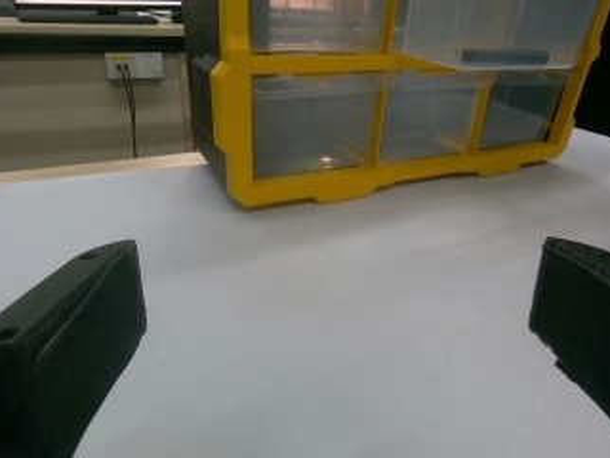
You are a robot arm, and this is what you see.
Q1. how about point [208, 378], is it farther than 30 cm from the camera
Reply YES or NO.
A1. NO

Q2. Tell me how far into the scene the organiser near [397, 105] sits, measured from the camera. [cm] No need to be exact.
A2. I'd say 37 cm.

Q3. Of point [479, 41] and point [353, 397], which lies nearer to the camera?
A3. I'd say point [353, 397].

Q4. In three-dimensional space, how far apart are point [321, 123] and the organiser near [397, 105] in cm? No need to be exact.
A4. That's roughly 8 cm.

